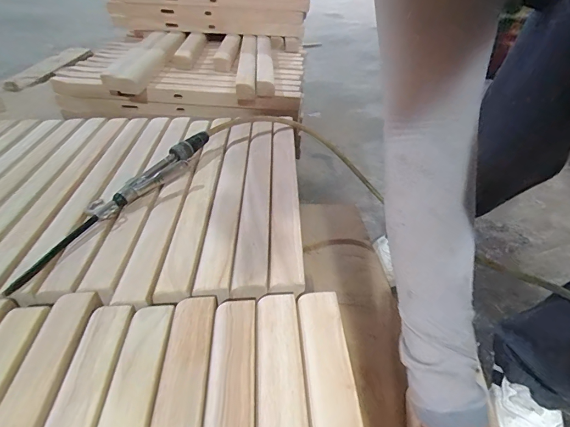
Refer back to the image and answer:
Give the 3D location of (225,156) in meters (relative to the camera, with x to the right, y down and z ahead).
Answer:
(-0.096, -0.093, 0.575)

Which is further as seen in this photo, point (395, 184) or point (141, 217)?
point (141, 217)

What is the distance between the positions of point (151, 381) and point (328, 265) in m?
0.384

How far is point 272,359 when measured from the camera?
299 millimetres

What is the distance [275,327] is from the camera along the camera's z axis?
1.060 ft

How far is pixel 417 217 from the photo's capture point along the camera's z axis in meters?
0.260

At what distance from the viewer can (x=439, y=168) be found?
261 millimetres

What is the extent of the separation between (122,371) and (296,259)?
0.195 metres

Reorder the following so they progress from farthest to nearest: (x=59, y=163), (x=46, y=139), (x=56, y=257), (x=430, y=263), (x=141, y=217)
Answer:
(x=46, y=139), (x=59, y=163), (x=141, y=217), (x=56, y=257), (x=430, y=263)

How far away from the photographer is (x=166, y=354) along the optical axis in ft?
1.004

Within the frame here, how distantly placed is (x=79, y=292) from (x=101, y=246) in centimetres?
7.0

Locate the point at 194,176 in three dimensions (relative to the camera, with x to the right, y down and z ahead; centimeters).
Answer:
(-13.5, -5.5, 52.6)

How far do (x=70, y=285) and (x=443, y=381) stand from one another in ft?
1.170

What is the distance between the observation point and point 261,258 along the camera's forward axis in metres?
0.396

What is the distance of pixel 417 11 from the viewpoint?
9.73 inches

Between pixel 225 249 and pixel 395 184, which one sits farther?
pixel 225 249

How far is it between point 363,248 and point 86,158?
496 millimetres

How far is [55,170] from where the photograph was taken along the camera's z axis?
21.23 inches

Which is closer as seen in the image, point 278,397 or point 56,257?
point 278,397

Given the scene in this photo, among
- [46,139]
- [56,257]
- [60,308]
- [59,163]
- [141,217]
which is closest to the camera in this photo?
[60,308]

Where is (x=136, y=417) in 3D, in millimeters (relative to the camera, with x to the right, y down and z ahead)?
(-112, 154, 265)

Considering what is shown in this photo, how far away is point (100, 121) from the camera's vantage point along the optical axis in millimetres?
671

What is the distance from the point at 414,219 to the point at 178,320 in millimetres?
228
